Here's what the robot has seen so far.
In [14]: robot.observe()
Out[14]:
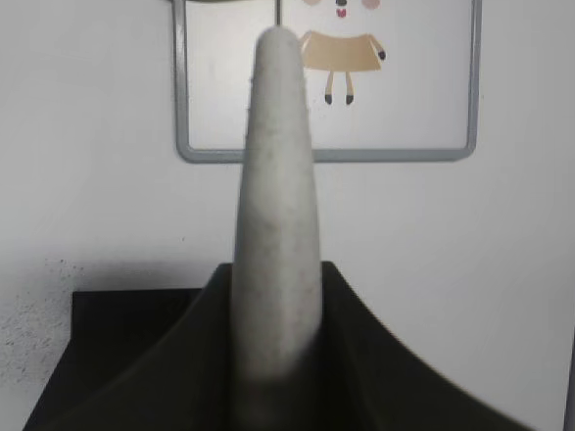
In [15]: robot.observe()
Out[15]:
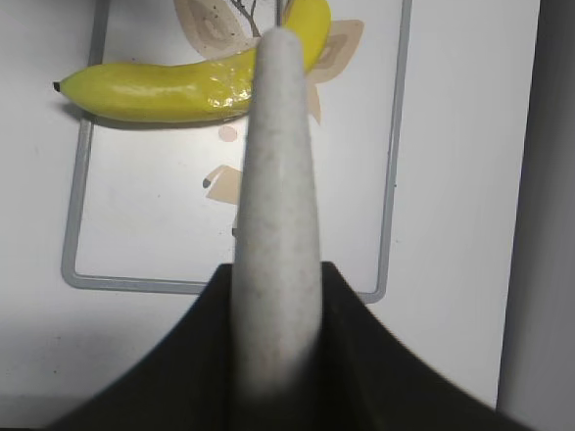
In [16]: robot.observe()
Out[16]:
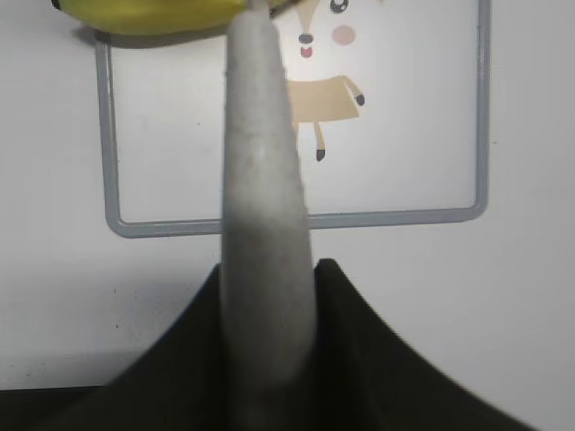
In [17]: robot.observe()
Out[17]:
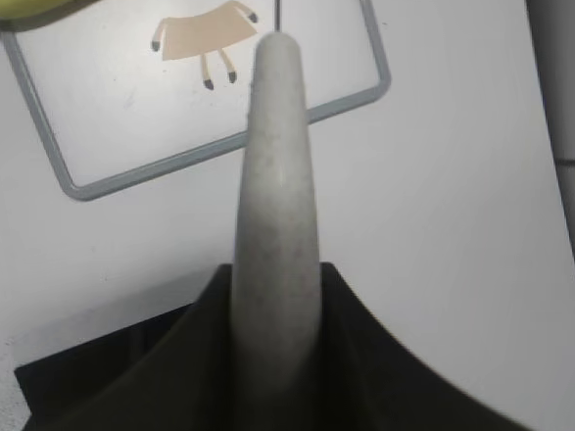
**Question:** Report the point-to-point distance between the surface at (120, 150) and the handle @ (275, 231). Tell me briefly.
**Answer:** Looks like 23.2 centimetres.

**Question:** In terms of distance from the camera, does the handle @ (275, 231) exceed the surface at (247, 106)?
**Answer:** no

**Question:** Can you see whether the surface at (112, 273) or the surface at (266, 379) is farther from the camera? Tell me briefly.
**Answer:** Probably the surface at (112, 273).

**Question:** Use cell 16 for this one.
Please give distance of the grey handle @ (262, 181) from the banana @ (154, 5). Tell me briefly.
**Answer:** I get 17.8 centimetres.

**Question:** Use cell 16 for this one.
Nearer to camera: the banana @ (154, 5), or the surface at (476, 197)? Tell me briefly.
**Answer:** Looks like the banana @ (154, 5).

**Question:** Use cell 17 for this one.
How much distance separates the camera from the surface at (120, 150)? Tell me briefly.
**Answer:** About 29.8 centimetres from the camera.

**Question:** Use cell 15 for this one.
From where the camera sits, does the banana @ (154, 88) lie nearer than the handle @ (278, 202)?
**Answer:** no

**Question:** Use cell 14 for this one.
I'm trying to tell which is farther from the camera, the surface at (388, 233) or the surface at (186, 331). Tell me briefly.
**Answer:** It would be the surface at (388, 233).

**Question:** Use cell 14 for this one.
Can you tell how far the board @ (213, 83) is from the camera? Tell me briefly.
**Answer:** It's roughly 31.9 centimetres from the lens.

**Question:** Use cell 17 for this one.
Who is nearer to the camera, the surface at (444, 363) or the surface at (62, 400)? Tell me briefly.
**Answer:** The surface at (62, 400).

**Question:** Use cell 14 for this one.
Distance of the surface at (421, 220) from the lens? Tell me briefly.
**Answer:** 36.6 centimetres or so.

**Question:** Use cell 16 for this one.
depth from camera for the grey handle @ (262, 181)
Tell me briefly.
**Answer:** Close to 9.2 centimetres.

